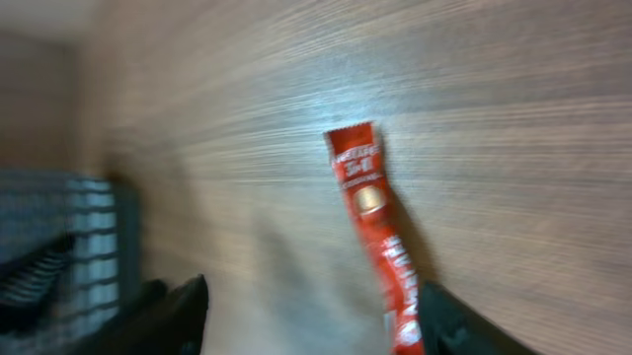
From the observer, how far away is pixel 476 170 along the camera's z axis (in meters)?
0.176

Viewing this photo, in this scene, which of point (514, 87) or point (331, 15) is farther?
point (331, 15)

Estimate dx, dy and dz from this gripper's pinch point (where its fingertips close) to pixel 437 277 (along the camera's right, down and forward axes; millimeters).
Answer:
(75, 26, 97)

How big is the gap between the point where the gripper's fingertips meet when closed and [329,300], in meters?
0.164

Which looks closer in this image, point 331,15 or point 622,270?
point 622,270

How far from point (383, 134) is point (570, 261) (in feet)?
0.390

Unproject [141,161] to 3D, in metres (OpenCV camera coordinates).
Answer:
(-0.251, -0.022, 0.468)

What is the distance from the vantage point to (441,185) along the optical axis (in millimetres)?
188

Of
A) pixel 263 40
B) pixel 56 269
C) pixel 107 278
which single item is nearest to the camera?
pixel 56 269

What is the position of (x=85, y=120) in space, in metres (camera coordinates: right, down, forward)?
(-0.460, -0.113, 0.642)

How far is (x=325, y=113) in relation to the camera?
243mm

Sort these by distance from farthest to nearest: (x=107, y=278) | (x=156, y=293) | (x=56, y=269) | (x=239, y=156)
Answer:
(x=107, y=278) > (x=239, y=156) > (x=56, y=269) > (x=156, y=293)

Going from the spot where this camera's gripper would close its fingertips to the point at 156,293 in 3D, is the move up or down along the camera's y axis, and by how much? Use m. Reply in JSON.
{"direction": "down", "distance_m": 0.033}

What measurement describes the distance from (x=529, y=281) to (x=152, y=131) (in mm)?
448

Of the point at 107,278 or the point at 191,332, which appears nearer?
the point at 191,332

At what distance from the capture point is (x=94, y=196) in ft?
1.445

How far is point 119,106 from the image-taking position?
0.516 metres

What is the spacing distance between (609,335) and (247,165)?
0.268 m

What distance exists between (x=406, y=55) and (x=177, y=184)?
31.4 centimetres

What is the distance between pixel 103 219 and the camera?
0.441m

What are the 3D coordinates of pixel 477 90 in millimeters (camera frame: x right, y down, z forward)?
(90, -47, 174)

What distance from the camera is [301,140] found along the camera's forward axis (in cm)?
25.9

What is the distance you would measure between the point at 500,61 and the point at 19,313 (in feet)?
1.116

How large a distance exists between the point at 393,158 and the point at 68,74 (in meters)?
0.788

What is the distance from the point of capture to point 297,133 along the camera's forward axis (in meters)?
0.262

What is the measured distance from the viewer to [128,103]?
0.491m

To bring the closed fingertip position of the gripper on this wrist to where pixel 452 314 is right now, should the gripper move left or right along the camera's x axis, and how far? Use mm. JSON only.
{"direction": "right", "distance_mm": 32}
